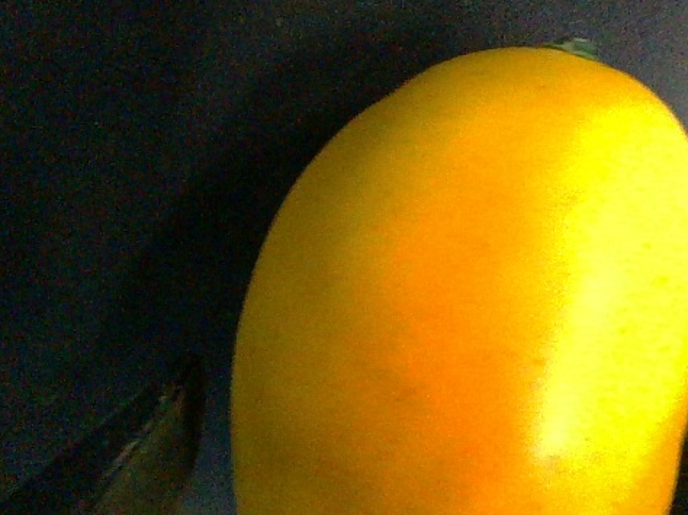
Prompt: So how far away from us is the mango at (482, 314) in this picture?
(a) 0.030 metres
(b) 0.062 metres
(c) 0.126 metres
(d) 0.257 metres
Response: b

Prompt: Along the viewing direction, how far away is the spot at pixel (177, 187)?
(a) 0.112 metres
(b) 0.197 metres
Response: a

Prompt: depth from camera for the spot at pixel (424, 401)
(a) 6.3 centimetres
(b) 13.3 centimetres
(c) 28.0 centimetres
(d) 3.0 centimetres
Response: a

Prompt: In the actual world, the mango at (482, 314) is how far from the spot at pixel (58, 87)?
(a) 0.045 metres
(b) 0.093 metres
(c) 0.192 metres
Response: b

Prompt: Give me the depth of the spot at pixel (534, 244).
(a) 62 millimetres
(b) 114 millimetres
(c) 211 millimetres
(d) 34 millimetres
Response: a

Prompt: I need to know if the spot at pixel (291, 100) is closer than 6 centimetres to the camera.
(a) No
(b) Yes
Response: a

